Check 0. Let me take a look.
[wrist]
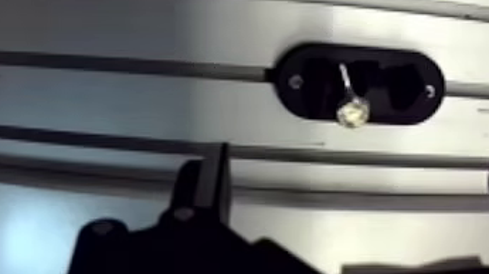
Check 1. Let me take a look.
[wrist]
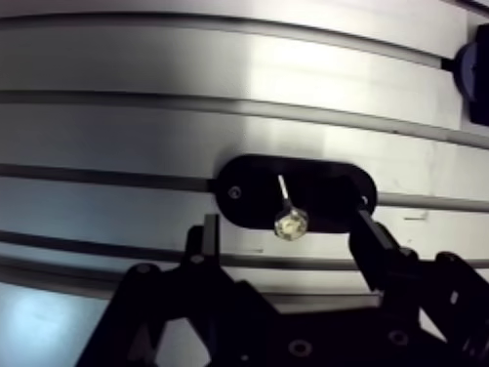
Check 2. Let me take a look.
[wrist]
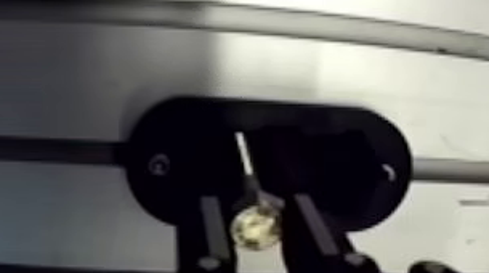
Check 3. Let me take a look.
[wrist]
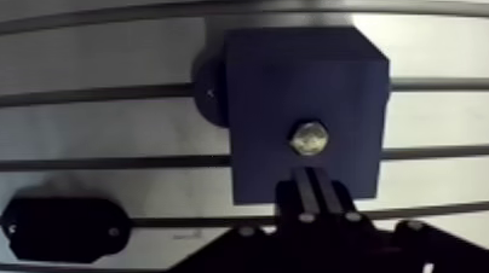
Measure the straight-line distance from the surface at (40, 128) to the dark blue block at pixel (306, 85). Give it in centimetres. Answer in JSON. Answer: {"value_cm": 18.6}
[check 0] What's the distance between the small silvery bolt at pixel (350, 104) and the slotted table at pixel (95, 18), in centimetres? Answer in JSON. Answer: {"value_cm": 15.6}
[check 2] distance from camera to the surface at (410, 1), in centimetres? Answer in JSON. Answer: {"value_cm": 21.8}
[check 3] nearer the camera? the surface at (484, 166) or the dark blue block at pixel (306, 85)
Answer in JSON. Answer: {"value": "dark blue block at pixel (306, 85)"}
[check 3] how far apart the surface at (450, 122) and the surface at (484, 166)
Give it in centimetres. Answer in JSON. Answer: {"value_cm": 5.2}
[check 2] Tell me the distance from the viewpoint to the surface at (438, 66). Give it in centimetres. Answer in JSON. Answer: {"value_cm": 22.7}
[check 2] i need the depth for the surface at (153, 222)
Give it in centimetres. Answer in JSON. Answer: {"value_cm": 22.1}
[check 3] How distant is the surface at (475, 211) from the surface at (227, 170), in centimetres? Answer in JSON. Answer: {"value_cm": 19.6}
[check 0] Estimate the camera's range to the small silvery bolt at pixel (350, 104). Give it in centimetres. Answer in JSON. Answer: {"value_cm": 27.7}
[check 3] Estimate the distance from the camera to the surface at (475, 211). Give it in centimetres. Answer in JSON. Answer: {"value_cm": 32.7}
